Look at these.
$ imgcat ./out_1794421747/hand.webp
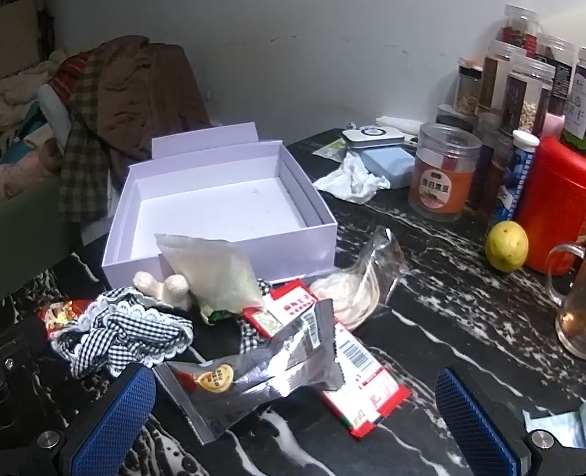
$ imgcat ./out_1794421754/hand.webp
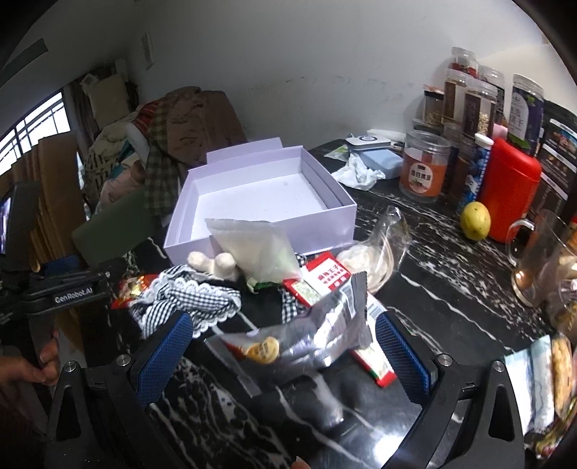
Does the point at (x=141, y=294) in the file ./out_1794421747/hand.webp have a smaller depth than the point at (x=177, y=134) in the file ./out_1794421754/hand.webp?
Yes.
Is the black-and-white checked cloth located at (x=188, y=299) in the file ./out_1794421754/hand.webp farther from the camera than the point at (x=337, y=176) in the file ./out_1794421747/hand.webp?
No.
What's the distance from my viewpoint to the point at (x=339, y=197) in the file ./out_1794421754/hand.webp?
27.6 cm.
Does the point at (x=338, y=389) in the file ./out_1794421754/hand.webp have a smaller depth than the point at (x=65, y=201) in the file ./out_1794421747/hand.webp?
Yes.
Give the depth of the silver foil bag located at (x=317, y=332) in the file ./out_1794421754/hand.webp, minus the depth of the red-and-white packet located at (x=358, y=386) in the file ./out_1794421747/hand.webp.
-9.6 cm.
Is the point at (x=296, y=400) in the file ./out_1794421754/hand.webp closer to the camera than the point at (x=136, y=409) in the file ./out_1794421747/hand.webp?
No.
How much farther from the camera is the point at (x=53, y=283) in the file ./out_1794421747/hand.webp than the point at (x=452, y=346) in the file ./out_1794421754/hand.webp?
17.6 cm.
